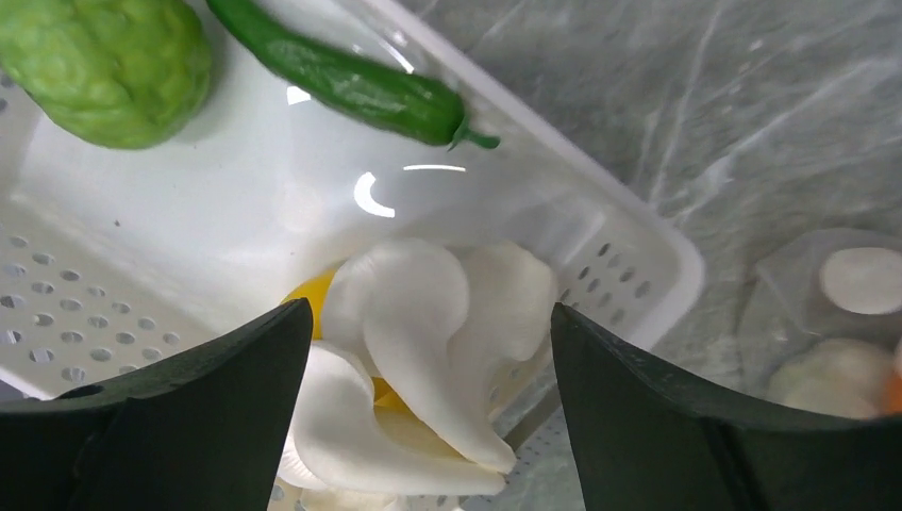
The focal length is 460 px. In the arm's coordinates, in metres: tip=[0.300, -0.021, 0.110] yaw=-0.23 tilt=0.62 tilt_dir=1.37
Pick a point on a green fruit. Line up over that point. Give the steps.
Green fruit: pixel (106, 64)
Where the gripper would land: (436, 283)
Error right in the picture ~ -0.119 m
Error up in the picture ~ 0.080 m
Picture right, in the arm's axes = (cos(yaw), sin(yaw)) = (cos(-0.23), sin(-0.23)) = (0.974, -0.228)
Picture up, in the arm's axes = (-sin(yaw), cos(yaw)) = (0.228, 0.974)
Move = error right * picture right + error up * picture up = -0.119 * (0.974, -0.228) + 0.080 * (0.228, 0.974) = (-0.098, 0.105) m
New position = tip + move = (0.300, -0.021) + (-0.098, 0.105) = (0.202, 0.084) m
Distance to move = sqrt((-0.098)**2 + 0.105**2) = 0.144 m
Already lined up (within 0.02 m)? 0.144 >= 0.02, so no
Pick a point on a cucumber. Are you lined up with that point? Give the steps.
Cucumber: pixel (362, 85)
Where the gripper would land: (436, 283)
Error right in the picture ~ -0.033 m
Error up in the picture ~ 0.075 m
Picture right, in the arm's axes = (cos(yaw), sin(yaw)) = (cos(-0.23), sin(-0.23)) = (0.974, -0.228)
Picture up, in the arm's axes = (-sin(yaw), cos(yaw)) = (0.228, 0.974)
Move = error right * picture right + error up * picture up = -0.033 * (0.974, -0.228) + 0.075 * (0.228, 0.974) = (-0.015, 0.081) m
New position = tip + move = (0.300, -0.021) + (-0.015, 0.081) = (0.285, 0.060) m
Distance to move = sqrt((-0.015)**2 + 0.081**2) = 0.082 m
Lined up (within 0.02 m)? 0.082 >= 0.02, so no
